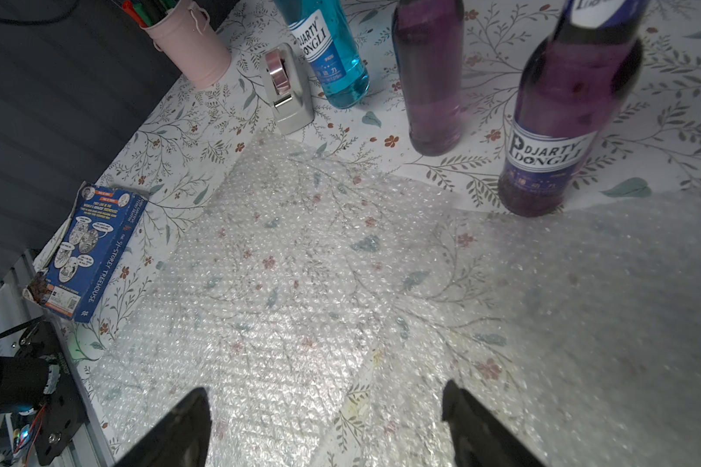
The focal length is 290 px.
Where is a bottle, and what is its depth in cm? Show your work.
Location: (308, 4)
Endpoints: (301, 49), (348, 24)
Apparent span = sqrt((348 - 301)^2 + (49 - 24)^2) = 53 px
True span ≈ 4.9 cm
Distance = focal length * true span / apparent span = 290 * 4.9 / 53 = 26.8 cm
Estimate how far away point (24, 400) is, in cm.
36.8
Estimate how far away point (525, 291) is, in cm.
24.5
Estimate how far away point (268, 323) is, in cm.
32.3
